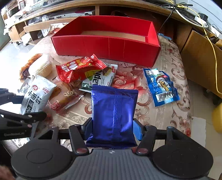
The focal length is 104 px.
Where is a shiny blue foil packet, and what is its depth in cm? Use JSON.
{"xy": [114, 113], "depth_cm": 13.4}
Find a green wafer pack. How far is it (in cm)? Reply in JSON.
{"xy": [100, 79], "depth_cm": 20.4}
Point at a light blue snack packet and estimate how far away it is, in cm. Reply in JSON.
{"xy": [160, 87], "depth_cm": 20.0}
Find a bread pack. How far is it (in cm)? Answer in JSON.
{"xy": [65, 97], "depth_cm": 18.0}
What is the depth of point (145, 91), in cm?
21.2
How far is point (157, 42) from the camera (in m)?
0.20
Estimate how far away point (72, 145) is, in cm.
6.0
